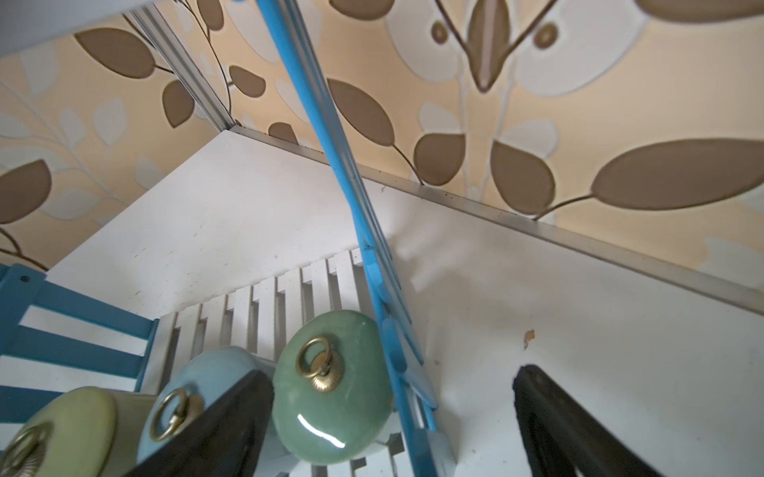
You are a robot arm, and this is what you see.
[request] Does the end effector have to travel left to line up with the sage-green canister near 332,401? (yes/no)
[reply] Yes
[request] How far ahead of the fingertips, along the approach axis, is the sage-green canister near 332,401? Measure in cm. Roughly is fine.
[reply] 3 centimetres
